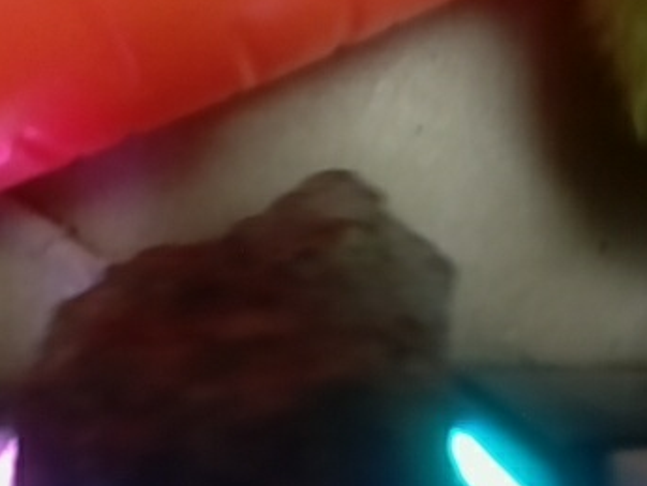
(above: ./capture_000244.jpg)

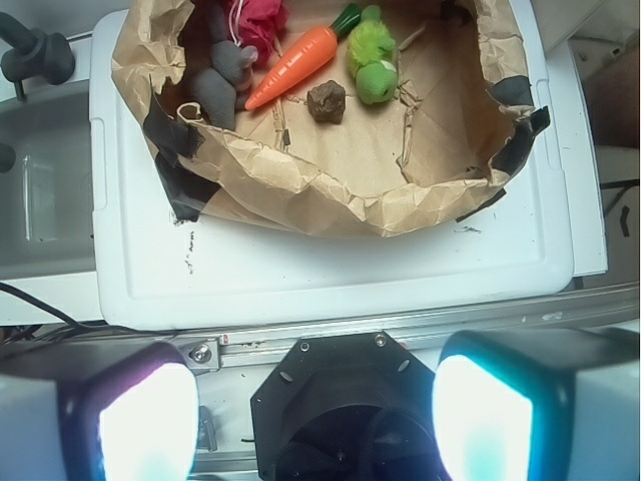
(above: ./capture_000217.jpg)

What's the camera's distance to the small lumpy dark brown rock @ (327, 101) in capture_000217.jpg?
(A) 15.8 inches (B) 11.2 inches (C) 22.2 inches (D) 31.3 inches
(B) 11.2 inches
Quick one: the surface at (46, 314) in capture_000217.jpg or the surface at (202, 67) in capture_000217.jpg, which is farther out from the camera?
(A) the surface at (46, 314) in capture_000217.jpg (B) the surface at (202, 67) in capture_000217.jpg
(A) the surface at (46, 314) in capture_000217.jpg
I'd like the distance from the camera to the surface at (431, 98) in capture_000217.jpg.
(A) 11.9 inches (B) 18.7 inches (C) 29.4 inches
(A) 11.9 inches
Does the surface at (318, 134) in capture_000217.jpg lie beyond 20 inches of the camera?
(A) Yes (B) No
(B) No
